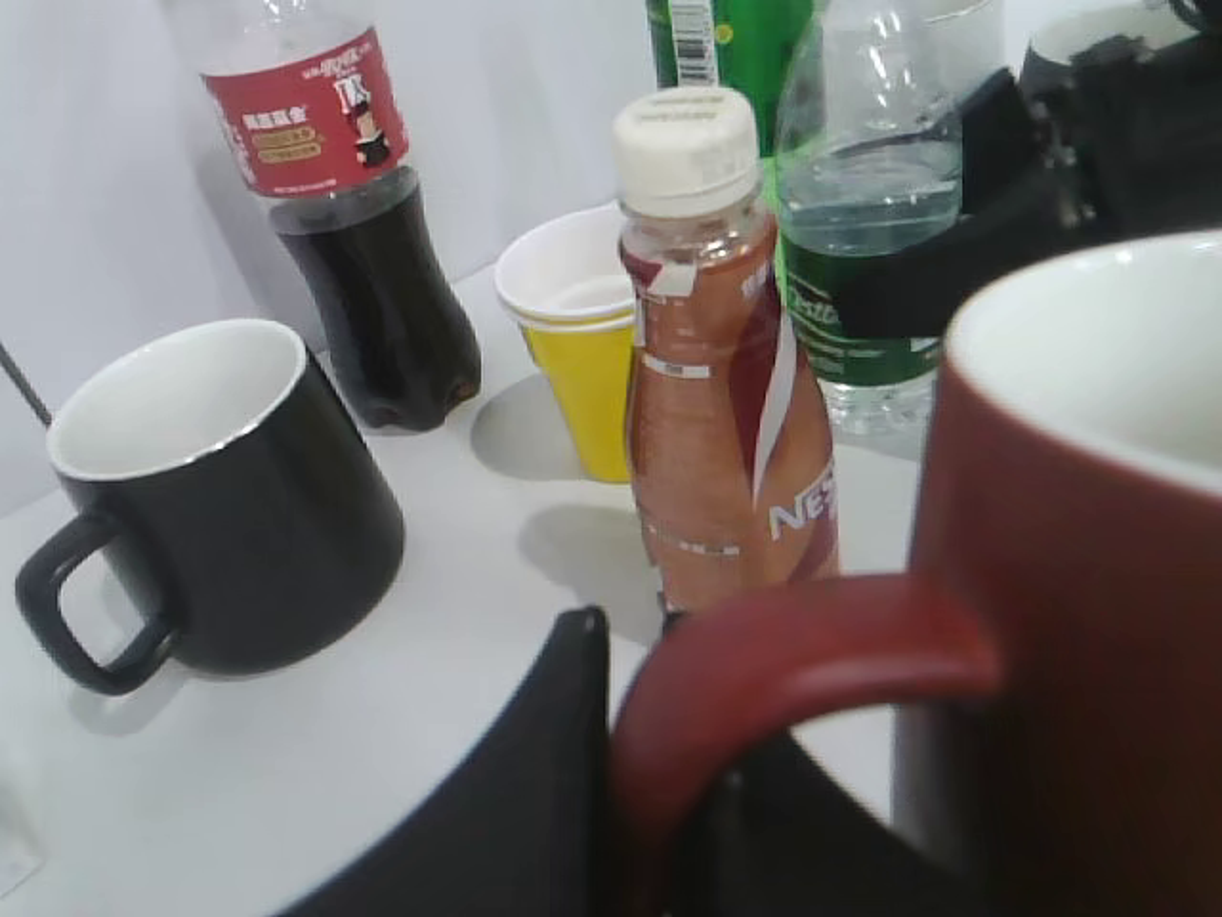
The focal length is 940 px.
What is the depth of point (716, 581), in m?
0.25
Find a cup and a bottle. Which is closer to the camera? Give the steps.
Cup: at (218, 472), depth ~ 26.7 cm
Bottle: at (291, 67), depth ~ 30.4 cm
Comparison: 26.7 < 30.4
Answer: cup
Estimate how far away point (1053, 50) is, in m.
0.38
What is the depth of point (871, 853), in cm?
6.9
